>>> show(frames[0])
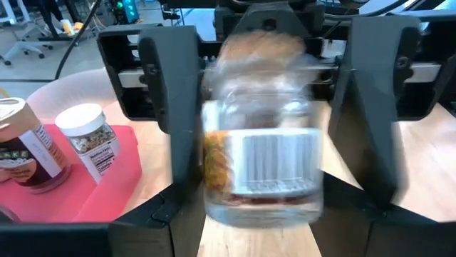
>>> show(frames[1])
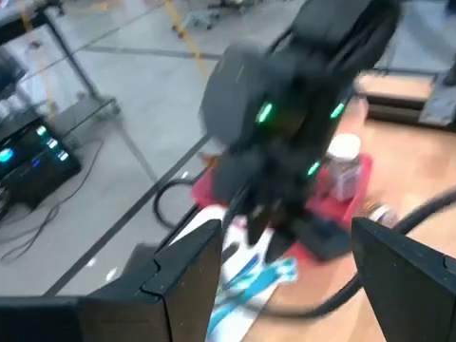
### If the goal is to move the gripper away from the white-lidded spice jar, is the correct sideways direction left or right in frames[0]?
right

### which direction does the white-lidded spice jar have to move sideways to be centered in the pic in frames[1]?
left

